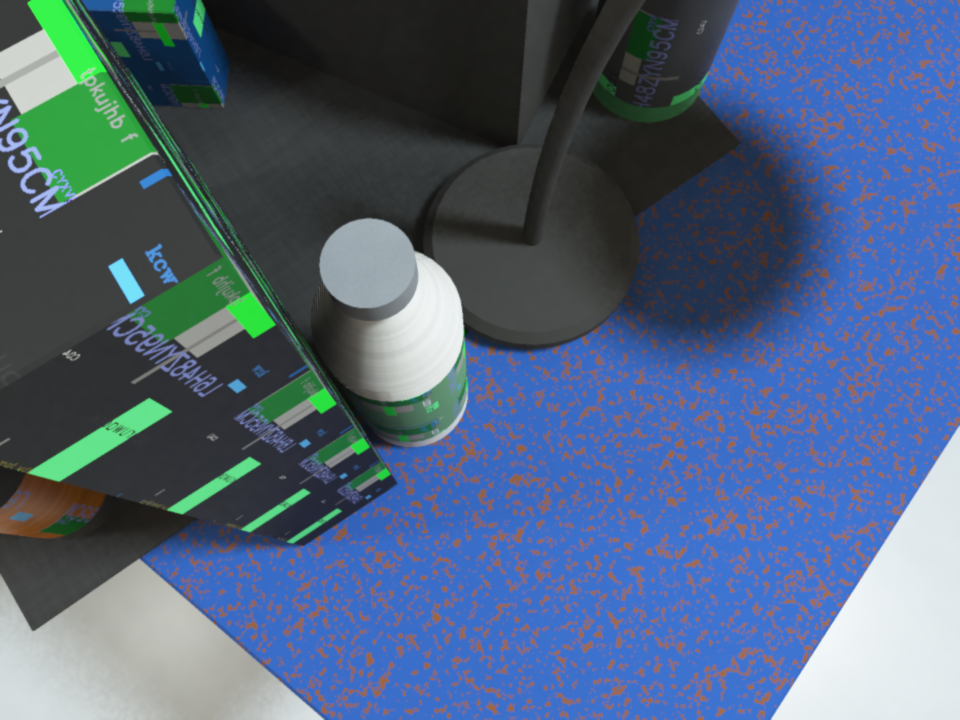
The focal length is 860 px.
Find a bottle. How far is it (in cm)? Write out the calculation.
Pixel: (391, 333)
Edge pixels: (313, 338), (463, 327)
Apparent size = √((463 - 313)² + (338 - 327)²) = 150 px
True size ≈ 5.5 cm
Depth = focal length · true size / apparent size = 860 · 5.5 / 150 = 31.5 cm
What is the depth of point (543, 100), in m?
0.484
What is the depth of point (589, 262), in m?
0.439
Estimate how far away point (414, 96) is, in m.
0.469
